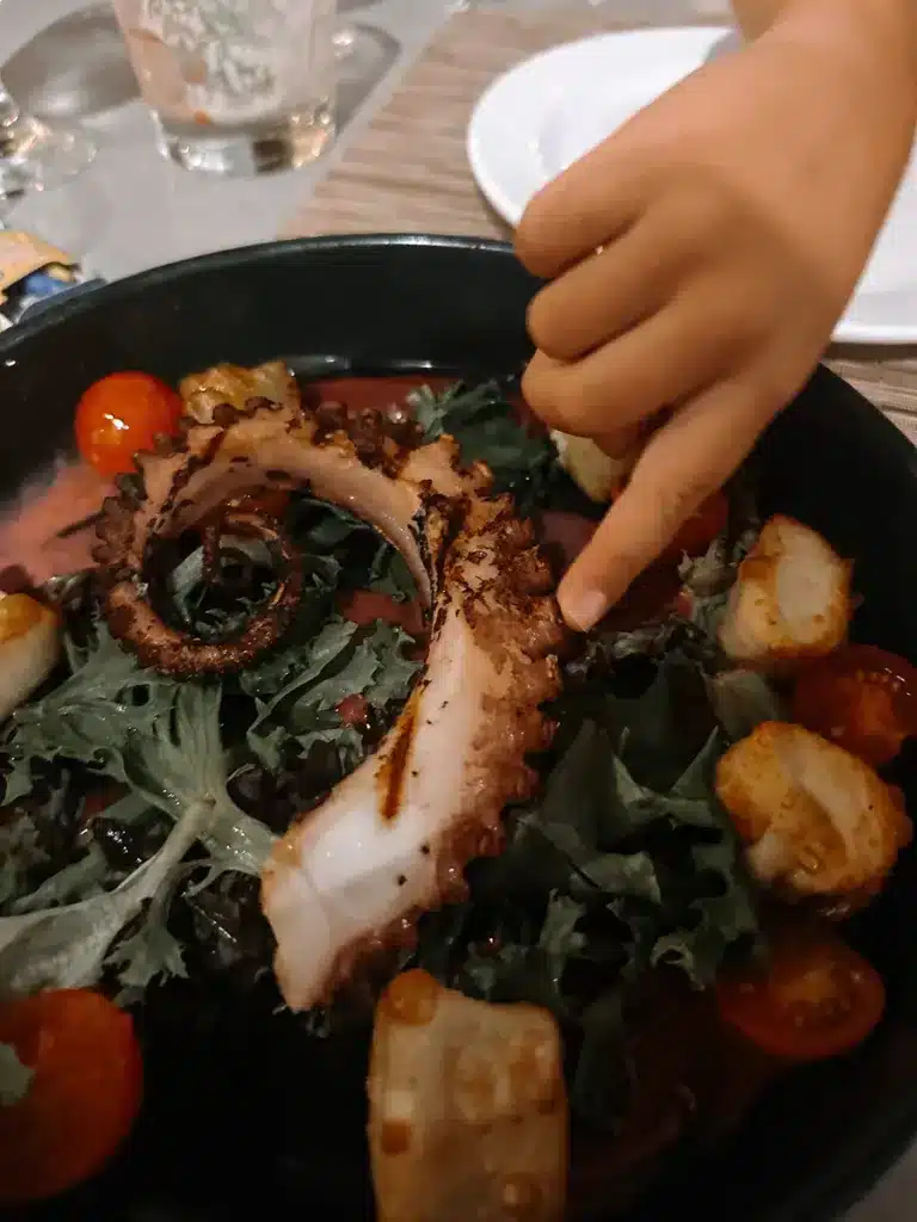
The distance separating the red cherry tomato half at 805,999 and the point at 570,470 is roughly 13.3 cm.
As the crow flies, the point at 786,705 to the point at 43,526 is 16.8 cm.
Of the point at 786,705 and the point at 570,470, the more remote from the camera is the point at 570,470.
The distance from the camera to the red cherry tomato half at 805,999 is 27.4 cm.
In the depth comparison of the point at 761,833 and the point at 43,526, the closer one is the point at 761,833.
